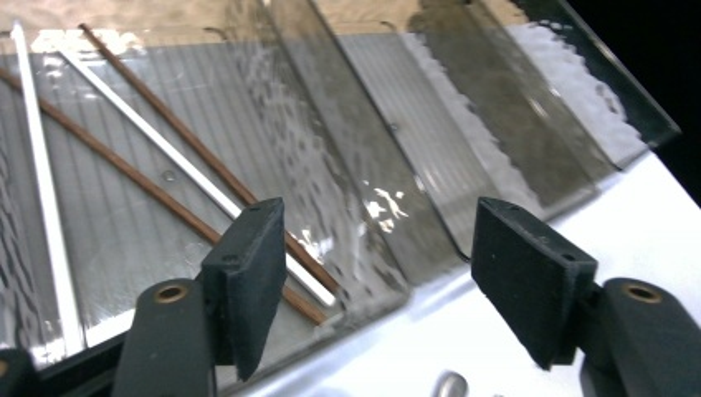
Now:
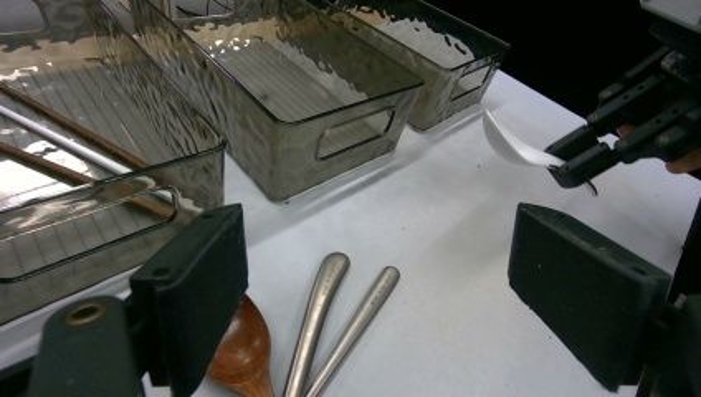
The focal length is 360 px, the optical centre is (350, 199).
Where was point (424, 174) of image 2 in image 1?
hidden
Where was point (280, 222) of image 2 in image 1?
[404, 320]
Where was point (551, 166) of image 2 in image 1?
out of view
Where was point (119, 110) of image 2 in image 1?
[243, 122]
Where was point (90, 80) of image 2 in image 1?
[209, 64]
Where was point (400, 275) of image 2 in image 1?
out of view
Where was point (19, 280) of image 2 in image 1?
out of view
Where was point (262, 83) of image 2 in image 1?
[392, 103]
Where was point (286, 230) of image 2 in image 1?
[410, 333]
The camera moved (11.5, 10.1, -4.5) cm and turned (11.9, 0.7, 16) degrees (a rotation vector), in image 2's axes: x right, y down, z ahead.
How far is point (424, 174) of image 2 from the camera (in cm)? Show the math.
In image 1: hidden, so can't triangulate
Depth ≈ 34.9 cm
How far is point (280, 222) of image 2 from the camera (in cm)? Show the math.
In image 1: (404, 320)
Lens distortion: small
Corrected for the turn = (404, 320) rotated by (-11.9, -0.7, -16) degrees = (449, 388)
Shift in x = 449 - 280 = 169 px
Pixels from centre = 449 - 350 = 99 px
Depth = (focal length × move right - pixels from centre × move ahead) / shift = (360 × 11.5 - 99 × (-4.5)) / 169 = (4140 - (-445.5)) / 169 = 4585.5 / 169 = 27.1 cm
